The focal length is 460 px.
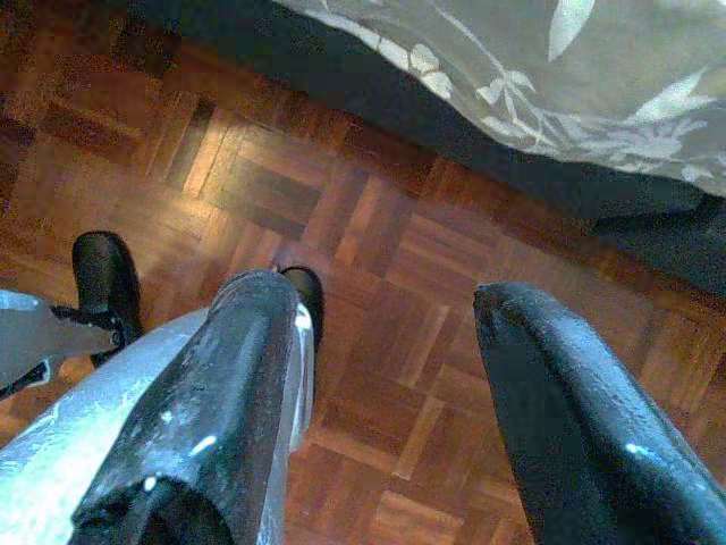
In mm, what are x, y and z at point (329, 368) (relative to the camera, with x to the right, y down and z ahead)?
(-45, 148, 672)

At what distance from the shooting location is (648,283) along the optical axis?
0.690m

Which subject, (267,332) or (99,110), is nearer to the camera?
(267,332)

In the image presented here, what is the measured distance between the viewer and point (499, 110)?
1.162ft

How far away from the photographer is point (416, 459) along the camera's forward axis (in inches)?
27.31

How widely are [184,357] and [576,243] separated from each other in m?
0.708

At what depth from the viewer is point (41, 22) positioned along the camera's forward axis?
611mm

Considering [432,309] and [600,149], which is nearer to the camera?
[600,149]

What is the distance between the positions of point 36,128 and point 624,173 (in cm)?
73.0

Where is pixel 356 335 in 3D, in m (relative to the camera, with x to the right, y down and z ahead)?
(-0.005, 0.099, 0.669)

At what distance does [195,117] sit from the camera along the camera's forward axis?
0.631 m

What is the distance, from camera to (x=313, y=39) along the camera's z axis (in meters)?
0.400

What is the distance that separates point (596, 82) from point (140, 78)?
586 mm

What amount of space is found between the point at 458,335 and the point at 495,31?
47.6 cm

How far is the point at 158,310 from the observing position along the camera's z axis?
0.647 metres

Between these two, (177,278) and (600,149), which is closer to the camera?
(600,149)

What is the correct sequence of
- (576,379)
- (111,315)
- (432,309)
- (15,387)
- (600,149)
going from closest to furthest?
(576,379) < (600,149) < (15,387) < (111,315) < (432,309)

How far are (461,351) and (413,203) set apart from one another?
0.764ft

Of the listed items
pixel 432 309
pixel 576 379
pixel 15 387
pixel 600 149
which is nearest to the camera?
pixel 576 379

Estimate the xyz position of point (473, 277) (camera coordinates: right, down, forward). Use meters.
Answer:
(0.169, 0.013, 0.671)

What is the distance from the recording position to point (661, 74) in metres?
0.259

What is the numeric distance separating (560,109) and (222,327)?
0.321 meters

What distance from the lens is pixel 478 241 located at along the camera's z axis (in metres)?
0.667
